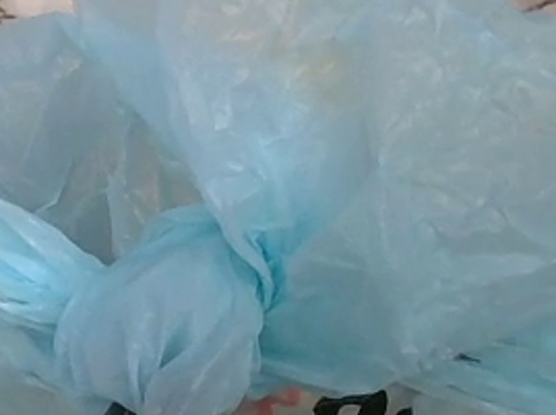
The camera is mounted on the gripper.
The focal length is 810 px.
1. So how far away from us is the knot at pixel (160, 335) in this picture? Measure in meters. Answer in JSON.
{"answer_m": 0.130}
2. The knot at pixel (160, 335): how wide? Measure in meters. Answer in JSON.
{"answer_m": 0.033}
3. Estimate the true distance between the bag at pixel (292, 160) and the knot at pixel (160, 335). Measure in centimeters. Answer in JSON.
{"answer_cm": 3.5}
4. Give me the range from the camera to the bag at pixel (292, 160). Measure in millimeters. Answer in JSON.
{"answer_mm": 129}
